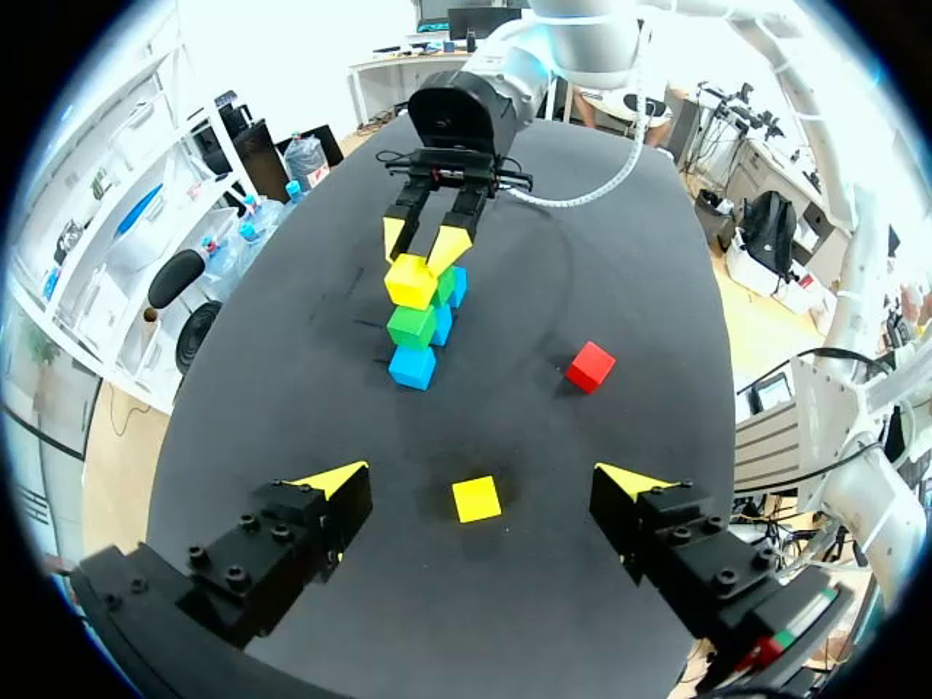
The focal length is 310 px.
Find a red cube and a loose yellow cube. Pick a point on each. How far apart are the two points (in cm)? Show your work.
Red cube: pixel (589, 366), depth ≈ 25.4 cm
Loose yellow cube: pixel (475, 497), depth ≈ 20.9 cm
Offset across the image ≈ 13.6 cm
Depth offset = 25.4 - 20.9 = 4.5 cm
Distance = √(offset across the image² + depth offset²) = √(13.6² + 4.5²) = 14.3 cm
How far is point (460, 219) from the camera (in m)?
0.216
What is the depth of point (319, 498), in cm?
6.9
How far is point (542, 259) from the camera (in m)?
0.346
